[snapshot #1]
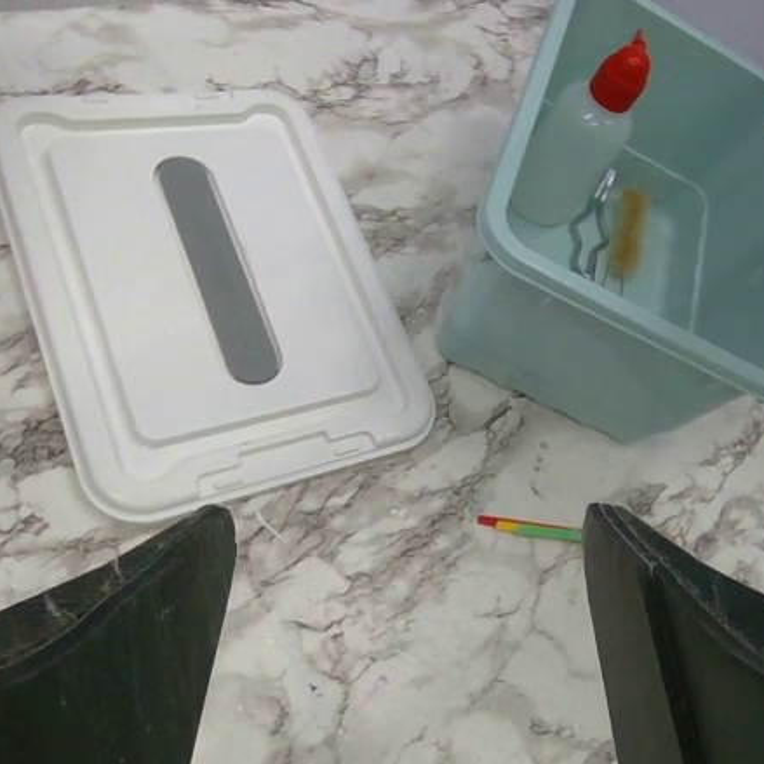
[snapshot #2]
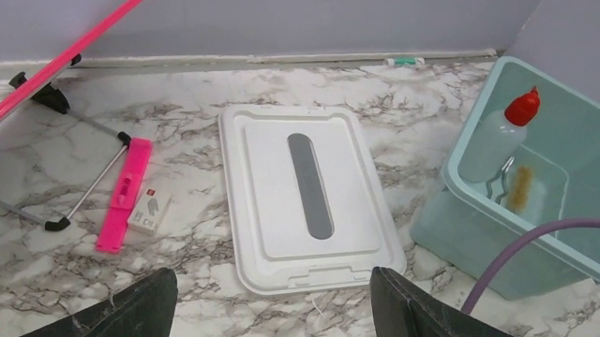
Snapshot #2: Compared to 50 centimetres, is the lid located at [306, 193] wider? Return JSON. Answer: {"value": false}
